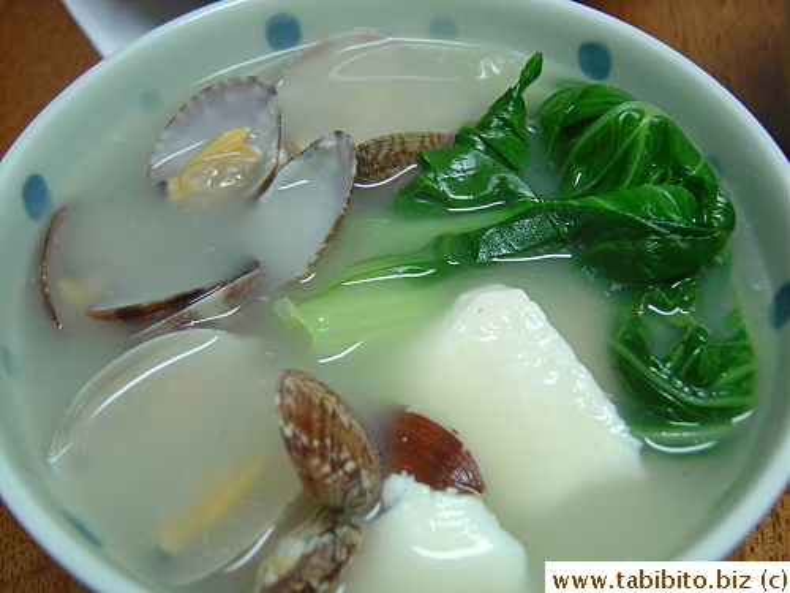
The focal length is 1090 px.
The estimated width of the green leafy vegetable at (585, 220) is 2.4 in.
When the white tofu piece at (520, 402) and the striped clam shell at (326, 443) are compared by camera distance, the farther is the white tofu piece.
